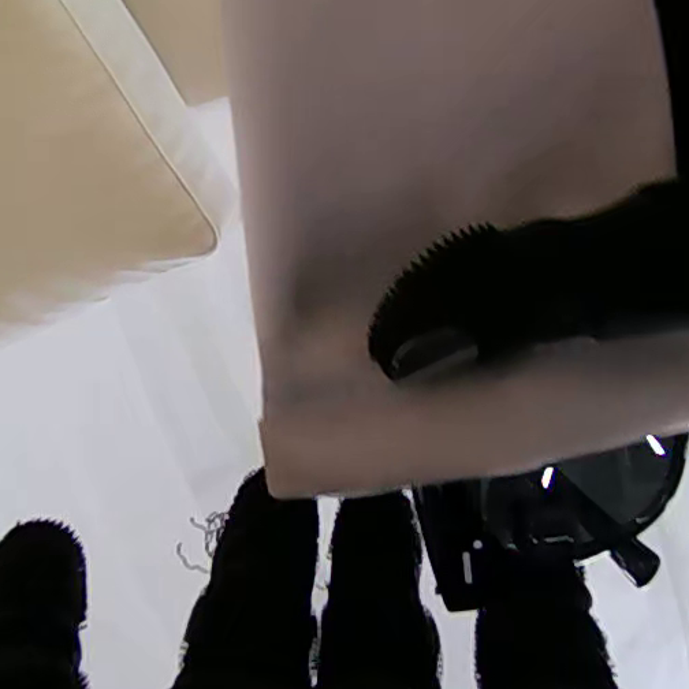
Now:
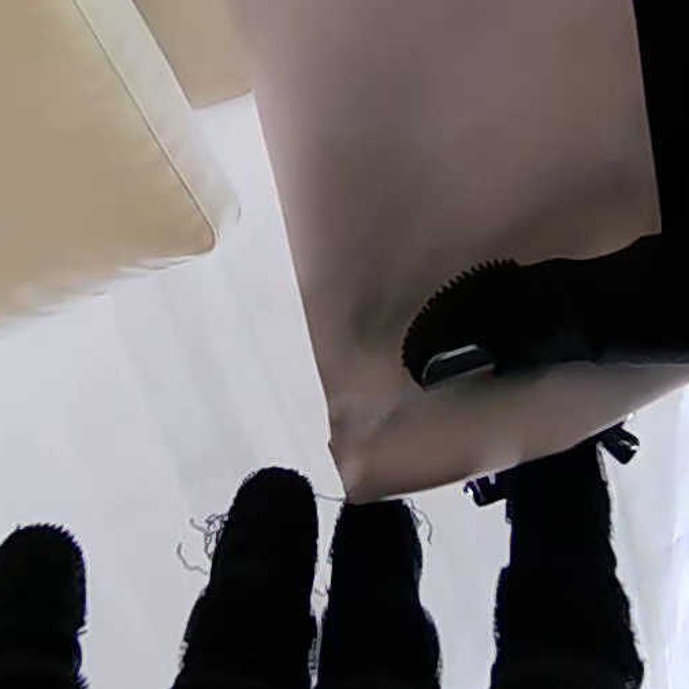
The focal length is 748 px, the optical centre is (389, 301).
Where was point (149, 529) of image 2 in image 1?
[163, 541]
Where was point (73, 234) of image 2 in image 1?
[69, 239]
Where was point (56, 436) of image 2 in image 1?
[62, 449]
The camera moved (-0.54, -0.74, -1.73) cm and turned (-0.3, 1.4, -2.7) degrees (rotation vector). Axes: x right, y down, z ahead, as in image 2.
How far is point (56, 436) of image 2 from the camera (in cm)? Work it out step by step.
Same point in image 1: (62, 449)
Lens distortion: small
Without the rotation = (62, 449) rotated by (0.3, -1.4, 2.7) degrees = (34, 430)
Shift in x = 34 − 56 = -22 px
Pixels from centre = 34 − 389 = -355 px
Depth = (focal length × move right − pixels from centre × move ahead) ÷ shift = (748 × (-0.54) − (-355) × (-1.73)) ÷ (-22) = (-403.92 − 614.15) ÷ (-22) = -1018.07 ÷ (-22) = 46.3 cm
